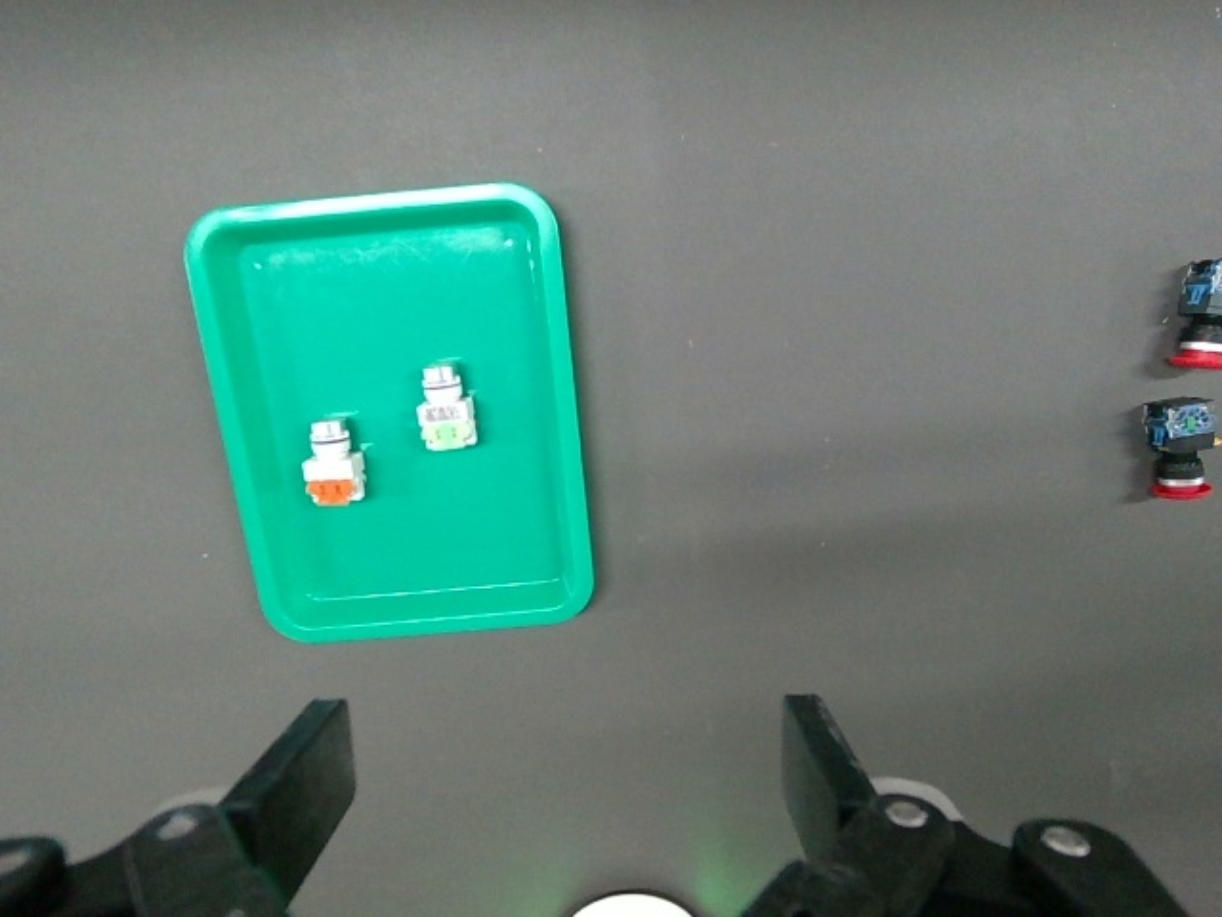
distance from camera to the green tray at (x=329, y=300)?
547 mm.

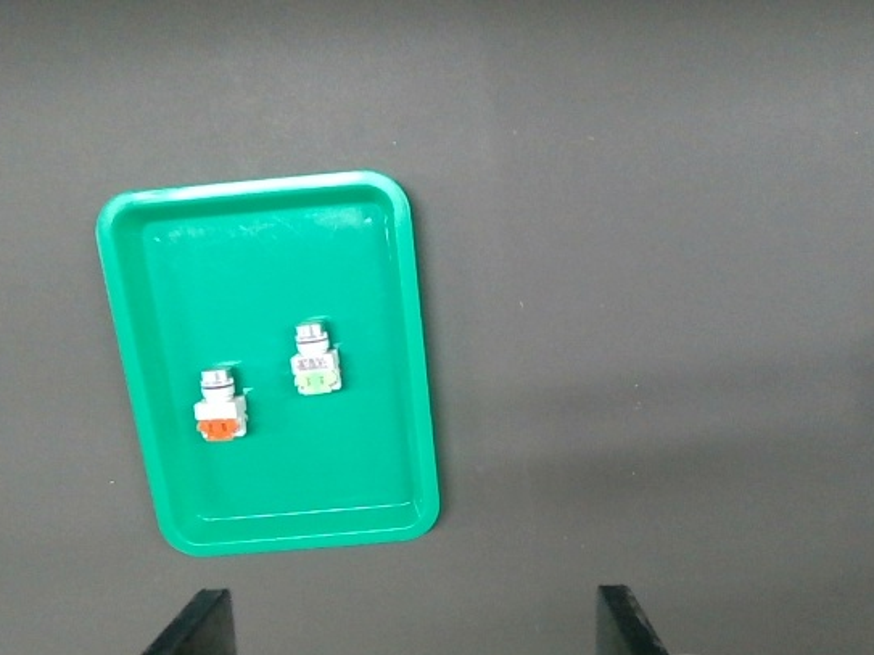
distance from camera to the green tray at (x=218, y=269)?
548 mm.

